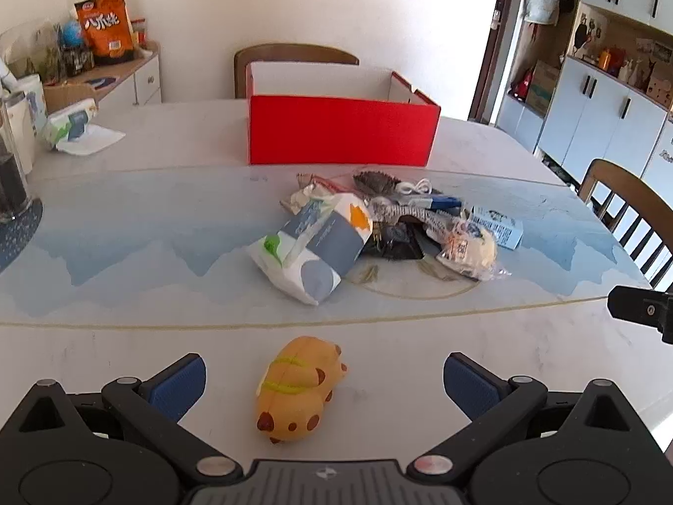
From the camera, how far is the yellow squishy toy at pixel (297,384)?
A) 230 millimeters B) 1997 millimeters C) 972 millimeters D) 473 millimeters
A
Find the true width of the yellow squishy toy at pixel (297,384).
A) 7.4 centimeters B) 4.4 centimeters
B
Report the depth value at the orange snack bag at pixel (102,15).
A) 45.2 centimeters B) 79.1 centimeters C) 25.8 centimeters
B
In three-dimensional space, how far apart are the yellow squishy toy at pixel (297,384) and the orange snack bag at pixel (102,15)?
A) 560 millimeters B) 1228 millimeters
B
